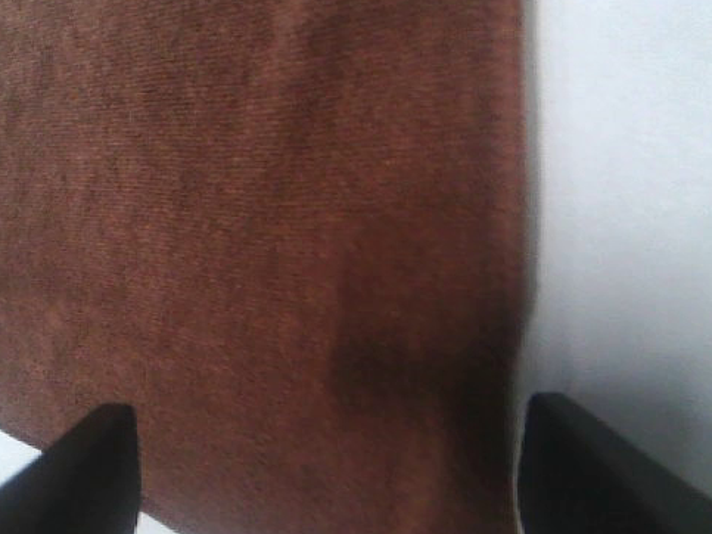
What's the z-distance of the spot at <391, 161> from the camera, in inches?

5.4 inches

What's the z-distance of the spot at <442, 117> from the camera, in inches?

5.1 inches

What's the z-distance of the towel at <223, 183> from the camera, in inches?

6.5 inches

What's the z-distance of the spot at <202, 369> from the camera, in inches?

7.1 inches

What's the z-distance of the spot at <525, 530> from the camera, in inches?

4.8 inches

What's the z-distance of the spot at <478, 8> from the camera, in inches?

4.8 inches

